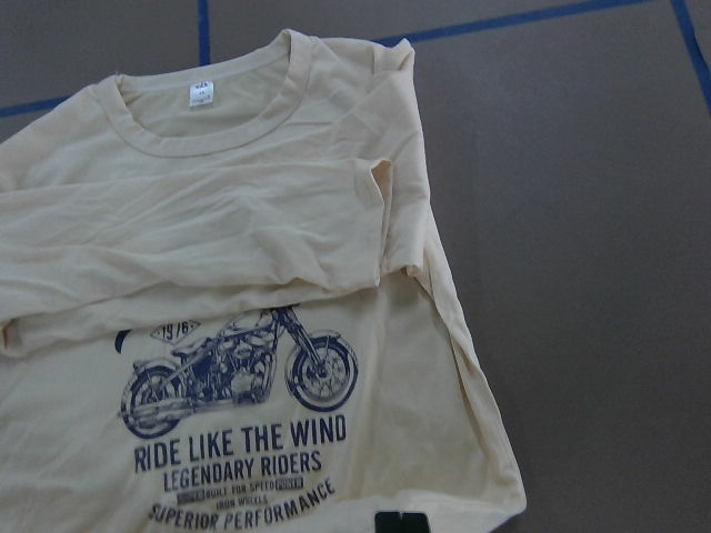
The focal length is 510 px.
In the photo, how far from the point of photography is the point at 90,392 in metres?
0.37

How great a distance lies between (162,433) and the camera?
354 millimetres

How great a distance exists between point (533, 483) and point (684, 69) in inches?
12.81

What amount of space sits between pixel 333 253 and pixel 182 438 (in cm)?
16.5

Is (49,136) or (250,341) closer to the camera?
(250,341)

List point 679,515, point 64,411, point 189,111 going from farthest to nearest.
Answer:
point 189,111 > point 64,411 > point 679,515

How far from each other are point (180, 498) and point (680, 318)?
35.1cm

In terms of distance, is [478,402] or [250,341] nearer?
[478,402]

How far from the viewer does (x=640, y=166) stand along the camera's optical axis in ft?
1.22

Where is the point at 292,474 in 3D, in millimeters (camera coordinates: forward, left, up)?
(334, 42, -137)

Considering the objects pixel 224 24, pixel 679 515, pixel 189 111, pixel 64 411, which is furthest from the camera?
pixel 224 24

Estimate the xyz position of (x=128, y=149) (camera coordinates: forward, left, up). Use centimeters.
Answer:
(43.4, 19.3, 9.8)

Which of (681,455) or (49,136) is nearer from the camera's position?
(681,455)

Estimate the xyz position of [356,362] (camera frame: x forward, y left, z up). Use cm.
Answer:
(35.2, 0.1, -6.7)

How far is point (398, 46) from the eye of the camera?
1.383ft

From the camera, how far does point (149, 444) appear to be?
0.35m

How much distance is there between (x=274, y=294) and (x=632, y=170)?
276 mm

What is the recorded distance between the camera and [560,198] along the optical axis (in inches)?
14.76

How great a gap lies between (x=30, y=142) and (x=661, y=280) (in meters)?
0.52

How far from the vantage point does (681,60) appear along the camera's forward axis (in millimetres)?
392

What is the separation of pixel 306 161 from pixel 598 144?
0.723 feet

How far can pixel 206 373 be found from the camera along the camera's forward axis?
361 mm

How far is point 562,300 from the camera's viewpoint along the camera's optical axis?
0.35 m
